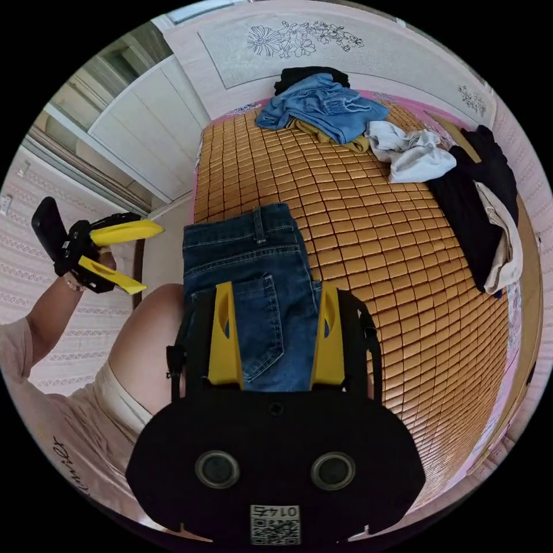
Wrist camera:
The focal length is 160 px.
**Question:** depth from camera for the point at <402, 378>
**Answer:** 7.7in from the camera.

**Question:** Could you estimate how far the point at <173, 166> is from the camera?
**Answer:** Maybe 26.3in.

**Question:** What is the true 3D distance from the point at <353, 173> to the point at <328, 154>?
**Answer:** Somewhere around 2.9in.

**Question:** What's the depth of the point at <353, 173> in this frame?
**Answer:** Somewhere near 10.0in.

